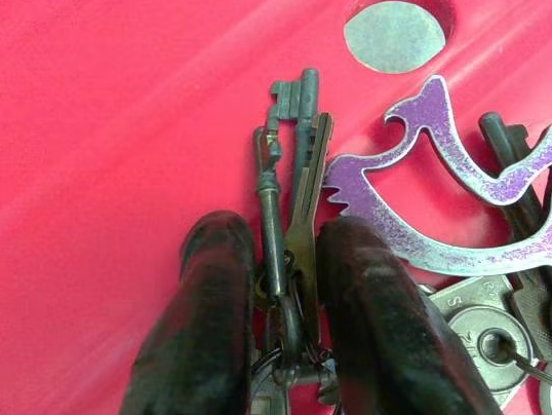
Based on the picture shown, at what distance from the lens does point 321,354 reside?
0.292ft

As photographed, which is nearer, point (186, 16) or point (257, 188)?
point (257, 188)

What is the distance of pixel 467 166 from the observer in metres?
0.10

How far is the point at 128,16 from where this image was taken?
127 mm

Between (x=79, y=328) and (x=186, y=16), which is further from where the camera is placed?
(x=186, y=16)

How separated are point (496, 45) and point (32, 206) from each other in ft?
0.45

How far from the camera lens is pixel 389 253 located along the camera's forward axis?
8.1 cm

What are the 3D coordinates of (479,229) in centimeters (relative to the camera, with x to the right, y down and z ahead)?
(5.4, 0.6, 11.0)

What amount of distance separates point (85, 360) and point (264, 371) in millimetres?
47

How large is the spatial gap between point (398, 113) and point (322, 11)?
4.3 cm

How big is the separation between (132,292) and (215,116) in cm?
5.3

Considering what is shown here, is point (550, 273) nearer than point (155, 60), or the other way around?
point (550, 273)

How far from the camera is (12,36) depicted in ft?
0.41

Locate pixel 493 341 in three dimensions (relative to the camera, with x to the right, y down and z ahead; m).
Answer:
(0.051, 0.032, 0.097)

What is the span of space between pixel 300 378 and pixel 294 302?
0.02m

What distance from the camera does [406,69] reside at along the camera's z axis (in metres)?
0.12

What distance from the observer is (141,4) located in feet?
0.42

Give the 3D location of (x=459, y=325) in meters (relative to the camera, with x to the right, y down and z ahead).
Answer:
(0.044, 0.028, 0.098)

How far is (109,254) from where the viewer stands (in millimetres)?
111

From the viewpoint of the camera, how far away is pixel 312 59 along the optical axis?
121mm

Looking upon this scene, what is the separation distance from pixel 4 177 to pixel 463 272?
123 millimetres
